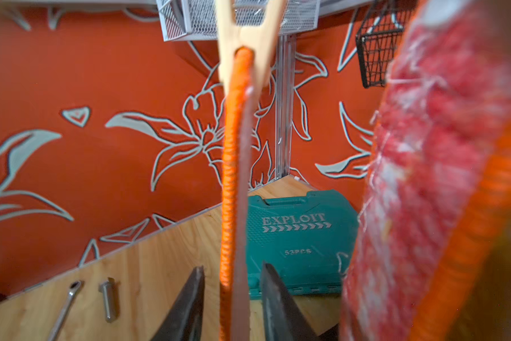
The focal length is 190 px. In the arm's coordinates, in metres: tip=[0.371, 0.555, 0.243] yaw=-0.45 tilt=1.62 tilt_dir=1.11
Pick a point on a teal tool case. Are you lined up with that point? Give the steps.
Teal tool case: pixel (299, 236)
Spot straight below the gripper: (233, 275)
Error right in the picture ≈ 0.099 m
Error up in the picture ≈ 0.181 m
Picture right, in the arm's axes = (cos(yaw), sin(yaw)) = (cos(-0.45), sin(-0.45)) = (0.900, -0.435)
Picture up, in the arm's axes = (-sin(yaw), cos(yaw)) = (0.435, 0.900)
Move = error right · picture right + error up · picture up = 0.099 · (0.900, -0.435) + 0.181 · (0.435, 0.900) = (0.168, 0.120) m
Goal = tip + move = (0.371, 0.555) + (0.168, 0.120) = (0.539, 0.675) m
Distance to move = √(0.168² + 0.120²) = 0.206 m
Lined up (within 0.02 m)? 0.206 ≥ 0.02, so no
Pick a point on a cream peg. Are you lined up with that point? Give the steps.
Cream peg: pixel (246, 32)
Spot straight below the gripper: (233, 275)
Error right in the picture ≈ 0.013 m
Error up in the picture ≈ 0.011 m
Picture right, in the arm's axes = (cos(yaw), sin(yaw)) = (cos(-0.45), sin(-0.45)) = (0.900, -0.435)
Picture up, in the arm's axes = (-sin(yaw), cos(yaw)) = (0.435, 0.900)
Move = error right · picture right + error up · picture up = 0.013 · (0.900, -0.435) + 0.011 · (0.435, 0.900) = (0.016, 0.004) m
Goal = tip + move = (0.371, 0.555) + (0.016, 0.004) = (0.387, 0.559) m
Distance to move = √(0.016² + 0.004²) = 0.016 m
Lined up (within 0.02 m)? 0.016 < 0.02, so yes
